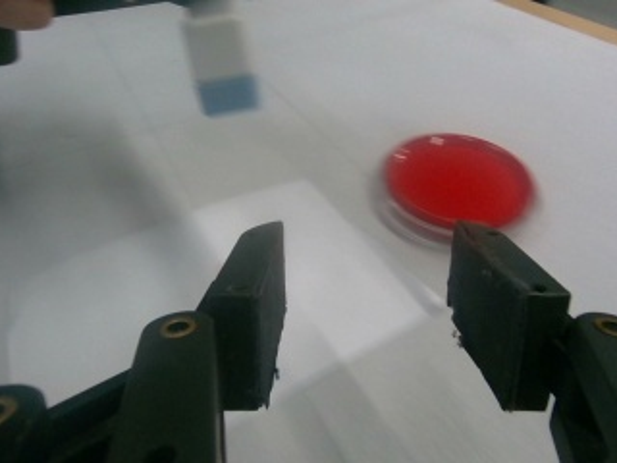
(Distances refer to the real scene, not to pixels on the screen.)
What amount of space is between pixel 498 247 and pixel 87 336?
157 mm

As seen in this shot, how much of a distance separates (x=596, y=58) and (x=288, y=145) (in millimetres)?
278

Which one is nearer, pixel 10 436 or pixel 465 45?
pixel 10 436

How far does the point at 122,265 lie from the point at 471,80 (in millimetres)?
274

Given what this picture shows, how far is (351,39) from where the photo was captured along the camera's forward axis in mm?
370

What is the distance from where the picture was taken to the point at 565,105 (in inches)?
11.19

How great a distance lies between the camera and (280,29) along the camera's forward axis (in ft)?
1.27

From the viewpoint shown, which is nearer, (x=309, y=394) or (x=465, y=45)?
(x=309, y=394)

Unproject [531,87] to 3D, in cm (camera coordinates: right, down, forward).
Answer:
(16.7, -10.8, 30.3)

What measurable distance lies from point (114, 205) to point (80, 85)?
0.15 metres

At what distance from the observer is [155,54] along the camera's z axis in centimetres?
35.3

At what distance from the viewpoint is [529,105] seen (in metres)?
0.29

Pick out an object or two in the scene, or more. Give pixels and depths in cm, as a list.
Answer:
- stamp [220,62]: 11.3 cm

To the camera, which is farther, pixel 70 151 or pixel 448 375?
pixel 70 151

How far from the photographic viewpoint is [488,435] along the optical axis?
136 mm

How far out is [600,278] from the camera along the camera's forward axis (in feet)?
0.59

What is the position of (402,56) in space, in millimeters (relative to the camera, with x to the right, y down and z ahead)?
(78, -145, 343)

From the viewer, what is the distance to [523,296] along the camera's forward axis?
68 mm
